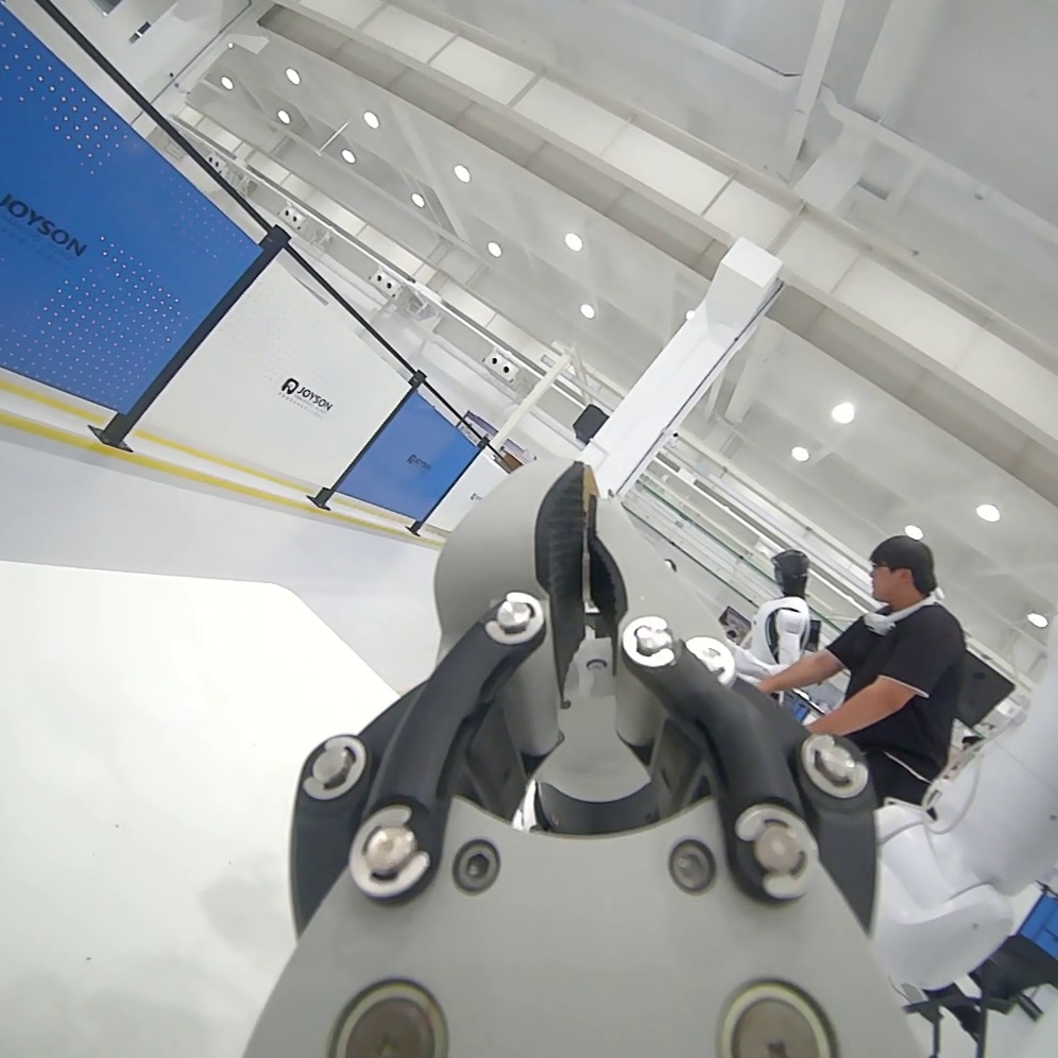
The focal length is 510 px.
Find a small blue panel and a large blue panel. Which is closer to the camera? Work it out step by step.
Small blue panel: at (417, 465), depth ≈ 407.4 cm
Large blue panel: at (66, 260), depth ≈ 151.1 cm
Comparison: 151.1 < 407.4
Answer: large blue panel
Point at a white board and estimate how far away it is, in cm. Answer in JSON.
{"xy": [308, 410], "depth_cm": 284.8}
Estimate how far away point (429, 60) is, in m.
4.456
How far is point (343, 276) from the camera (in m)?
6.054
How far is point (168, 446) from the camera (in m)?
2.293
